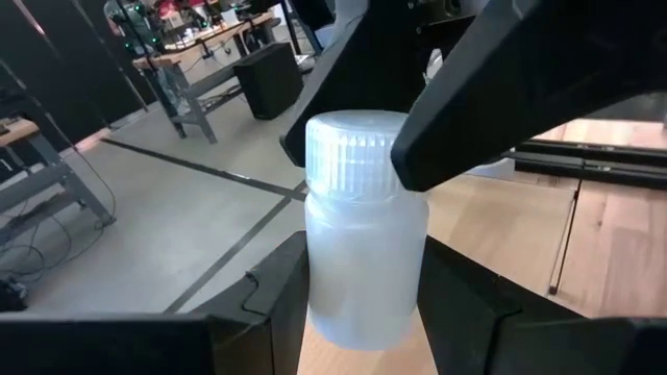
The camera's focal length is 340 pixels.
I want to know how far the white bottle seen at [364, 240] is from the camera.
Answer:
0.08 m
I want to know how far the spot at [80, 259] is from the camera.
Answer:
2.29 m
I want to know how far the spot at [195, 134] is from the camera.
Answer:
3.60 m
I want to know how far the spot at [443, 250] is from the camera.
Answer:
0.09 m
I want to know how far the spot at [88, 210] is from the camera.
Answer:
2.77 m
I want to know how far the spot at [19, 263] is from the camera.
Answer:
2.35 m
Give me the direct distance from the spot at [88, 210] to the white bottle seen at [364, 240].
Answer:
3.39 m
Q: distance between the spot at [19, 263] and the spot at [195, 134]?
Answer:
1.82 m
